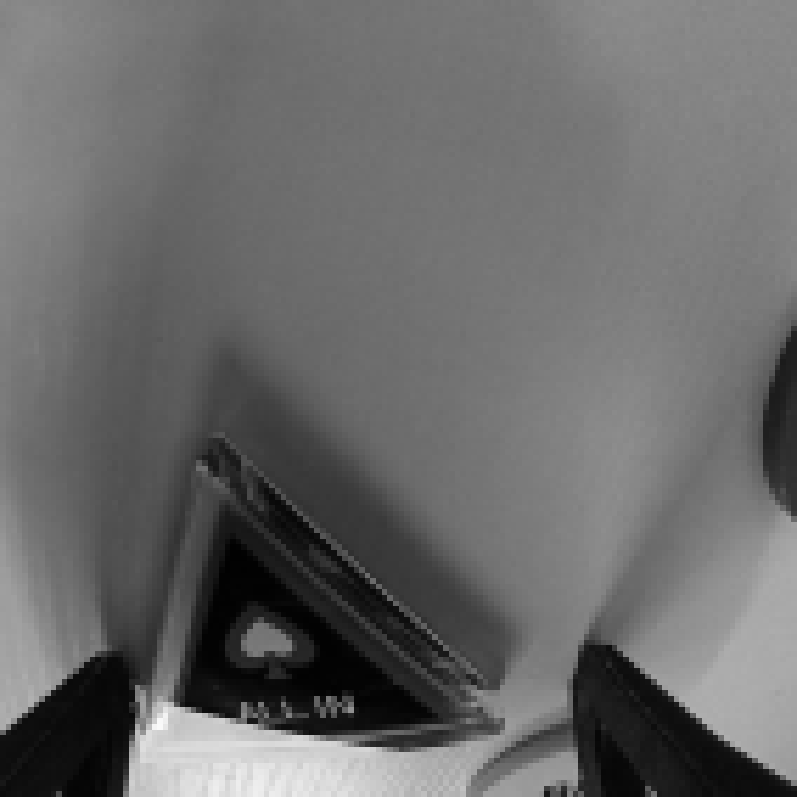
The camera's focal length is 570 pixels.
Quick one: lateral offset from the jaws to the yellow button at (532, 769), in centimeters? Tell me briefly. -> Roughly 3.8cm right.
